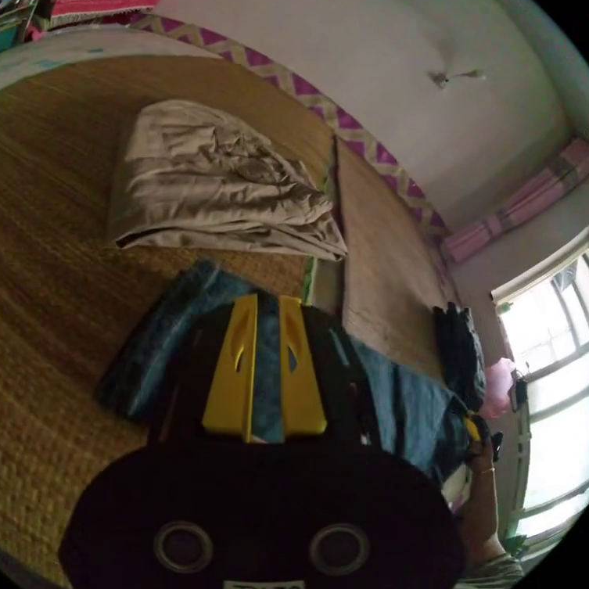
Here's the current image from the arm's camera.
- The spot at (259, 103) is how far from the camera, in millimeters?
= 772
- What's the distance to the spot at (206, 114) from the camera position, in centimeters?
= 37.4
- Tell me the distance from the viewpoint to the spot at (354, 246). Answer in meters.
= 0.649
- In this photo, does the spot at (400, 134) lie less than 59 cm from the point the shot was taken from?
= nope
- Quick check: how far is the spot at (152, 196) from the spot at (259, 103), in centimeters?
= 93.5
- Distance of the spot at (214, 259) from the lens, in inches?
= 12.0
